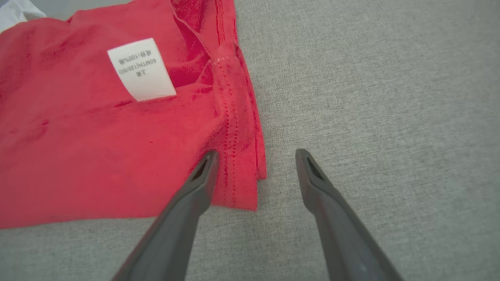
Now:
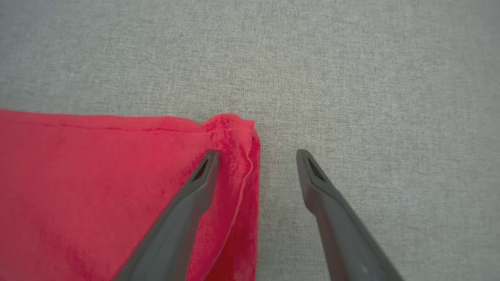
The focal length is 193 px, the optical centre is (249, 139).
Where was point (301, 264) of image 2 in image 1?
[314, 78]
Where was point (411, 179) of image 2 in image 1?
[380, 15]
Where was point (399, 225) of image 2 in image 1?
[383, 40]
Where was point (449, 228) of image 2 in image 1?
[430, 35]
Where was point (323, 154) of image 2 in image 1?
[306, 18]
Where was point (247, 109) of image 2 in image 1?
[247, 12]
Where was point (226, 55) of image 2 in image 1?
out of view
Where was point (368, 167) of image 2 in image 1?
[343, 16]
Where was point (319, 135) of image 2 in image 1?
[300, 10]
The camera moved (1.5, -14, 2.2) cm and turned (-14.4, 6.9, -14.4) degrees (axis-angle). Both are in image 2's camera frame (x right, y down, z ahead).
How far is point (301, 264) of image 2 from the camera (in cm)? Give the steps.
In image 1: (314, 78)
Lens distortion: small
Without the rotation = (314, 78) rotated by (14.4, -6.9, 14.4) degrees = (315, 41)
Shift in y = 41 - 264 = -223 px
Pixels from centre = 41 - 139 = -98 px
Depth = (focal length * move down - pixels from centre * move ahead) / shift = (193 * (-14) - (-98) * 2.2) / (-223) = (-2702 - (-215.6)) / (-223) = -2486.4 / (-223) = 11.1 cm
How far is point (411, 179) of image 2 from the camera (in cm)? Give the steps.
In image 1: (380, 15)
Lens distortion: small
Without the rotation = (380, 15) rotated by (14.4, -6.9, 14.4) degrees = (404, -10)
Shift in y = -10 - 179 = -189 px
Pixels from centre = -10 - 139 = -149 px
Depth = (focal length * move down - pixels from centre * move ahead) / shift = (193 * (-14) - (-149) * 2.2) / (-189) = (-2702 - (-327.8)) / (-189) = -2374.2 / (-189) = 12.6 cm
